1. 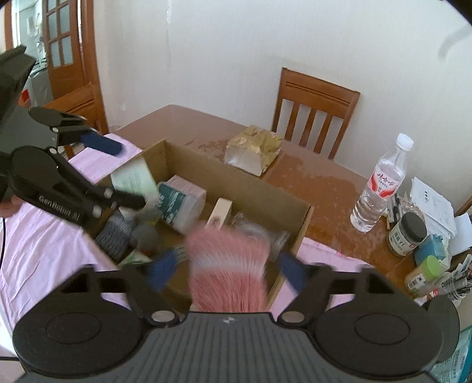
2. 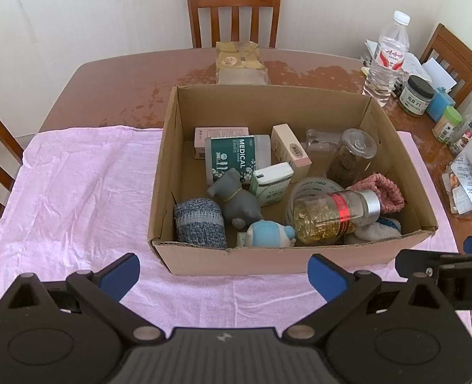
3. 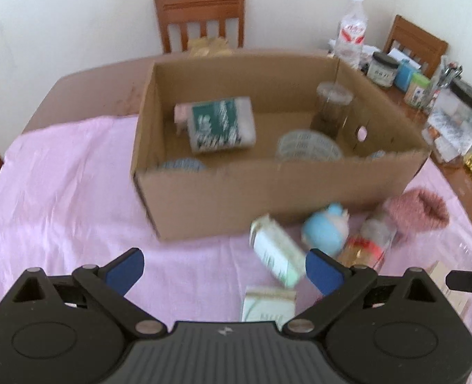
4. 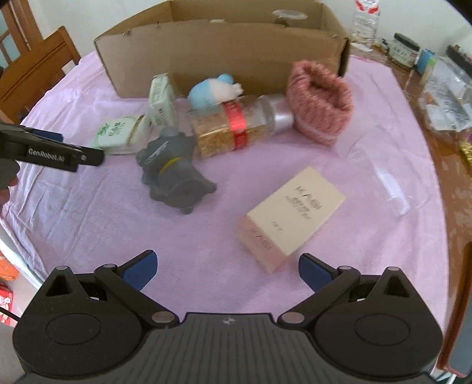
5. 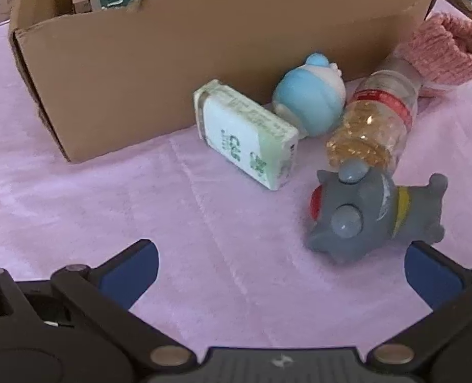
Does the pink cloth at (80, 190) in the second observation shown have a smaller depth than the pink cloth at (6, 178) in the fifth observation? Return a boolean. False
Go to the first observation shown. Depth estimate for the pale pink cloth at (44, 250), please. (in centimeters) 29.9 centimeters.
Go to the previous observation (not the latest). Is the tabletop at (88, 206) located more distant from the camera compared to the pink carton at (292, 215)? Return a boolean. True
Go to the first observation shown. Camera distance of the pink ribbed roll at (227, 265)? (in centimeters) 11.7 centimeters.
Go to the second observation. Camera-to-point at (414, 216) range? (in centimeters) 25.4 centimeters.
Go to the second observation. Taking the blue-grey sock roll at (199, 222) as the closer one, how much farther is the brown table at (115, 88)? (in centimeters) 20.6 centimeters.
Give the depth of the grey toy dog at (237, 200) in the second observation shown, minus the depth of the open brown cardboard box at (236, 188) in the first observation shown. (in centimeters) -6.7 centimeters.
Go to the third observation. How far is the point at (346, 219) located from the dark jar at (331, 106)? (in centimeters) 14.1 centimeters.
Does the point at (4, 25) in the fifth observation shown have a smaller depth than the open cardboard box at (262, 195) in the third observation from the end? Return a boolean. False
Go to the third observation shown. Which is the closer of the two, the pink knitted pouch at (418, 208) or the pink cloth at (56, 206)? The pink knitted pouch.
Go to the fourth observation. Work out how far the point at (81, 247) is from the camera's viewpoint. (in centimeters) 16.5 centimeters.
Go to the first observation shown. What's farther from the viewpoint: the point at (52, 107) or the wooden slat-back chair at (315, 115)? The wooden slat-back chair at (315, 115).
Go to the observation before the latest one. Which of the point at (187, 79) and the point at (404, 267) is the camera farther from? The point at (187, 79).
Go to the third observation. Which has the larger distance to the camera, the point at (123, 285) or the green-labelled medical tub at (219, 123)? The green-labelled medical tub at (219, 123).
